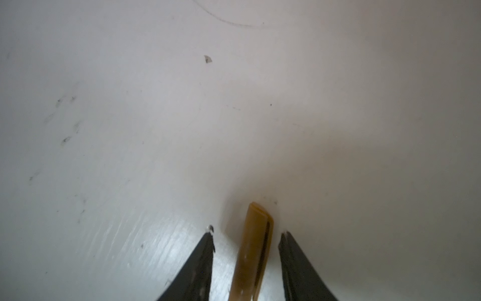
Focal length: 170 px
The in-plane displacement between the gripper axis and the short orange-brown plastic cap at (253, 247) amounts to 5 mm to the right and 5 mm down.
